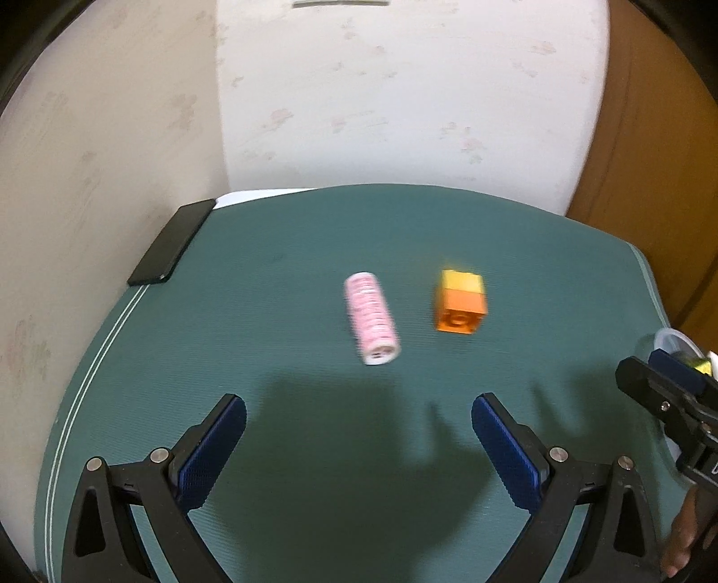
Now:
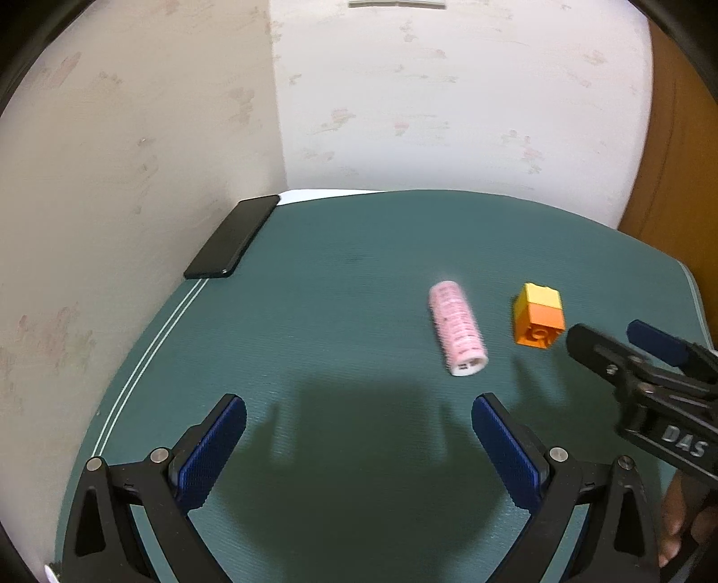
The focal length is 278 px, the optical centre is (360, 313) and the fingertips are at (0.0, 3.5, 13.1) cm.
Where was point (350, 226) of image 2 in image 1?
[277, 226]
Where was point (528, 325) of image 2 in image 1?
[445, 312]
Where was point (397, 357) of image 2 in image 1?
[312, 349]
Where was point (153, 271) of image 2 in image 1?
[99, 281]
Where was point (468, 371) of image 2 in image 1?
[382, 360]
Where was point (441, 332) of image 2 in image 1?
[352, 323]
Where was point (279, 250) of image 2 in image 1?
[211, 254]
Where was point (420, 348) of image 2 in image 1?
[337, 341]
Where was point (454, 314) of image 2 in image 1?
[366, 304]
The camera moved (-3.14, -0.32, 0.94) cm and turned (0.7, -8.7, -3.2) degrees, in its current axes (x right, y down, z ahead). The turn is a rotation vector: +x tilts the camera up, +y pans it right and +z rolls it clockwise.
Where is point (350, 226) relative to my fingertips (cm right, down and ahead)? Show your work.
In image 1: (277, 226)
Lens distortion: too large to triangulate
Estimated depth ~ 29.3 cm
Right of the camera ~ -1.1 cm
Down from the camera ~ -9.5 cm
Offset = (right, down, depth) - fingertips = (-1.1, -9.5, 29.3) - (0.0, 3.5, 13.1) = (-1.1, -13.0, 16.2) cm
Between the fingers? no
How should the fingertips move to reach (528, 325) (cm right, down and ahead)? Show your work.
In image 1: (445, 312)
Lens distortion: too large to triangulate
Estimated depth ~ 17.5 cm
Right of the camera ~ 12.2 cm
Down from the camera ~ 0.9 cm
Offset = (right, down, depth) - fingertips = (12.2, 0.9, 17.5) - (0.0, 3.5, 13.1) = (12.2, -2.6, 4.4) cm
Between the fingers? no
